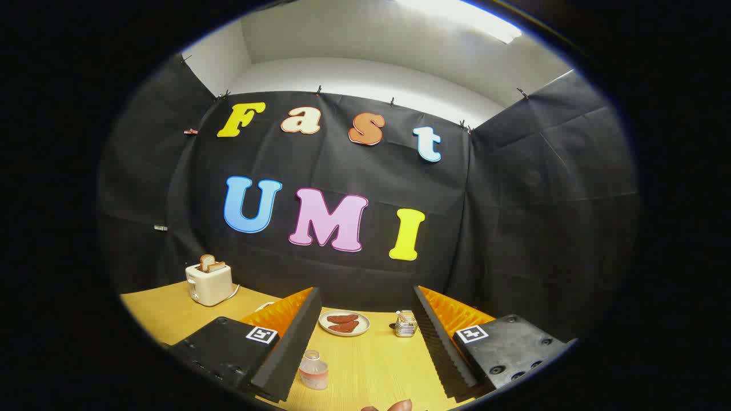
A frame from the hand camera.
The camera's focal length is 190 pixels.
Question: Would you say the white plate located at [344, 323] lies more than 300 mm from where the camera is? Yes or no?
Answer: Yes.

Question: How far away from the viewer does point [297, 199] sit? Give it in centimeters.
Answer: 84.0 cm.

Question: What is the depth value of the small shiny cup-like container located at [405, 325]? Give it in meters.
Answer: 0.529 m.

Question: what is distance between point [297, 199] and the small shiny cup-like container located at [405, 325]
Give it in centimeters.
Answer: 76.7 cm.

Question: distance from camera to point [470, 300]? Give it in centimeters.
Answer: 78.9 cm.

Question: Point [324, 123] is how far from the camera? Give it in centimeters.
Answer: 92.0 cm.

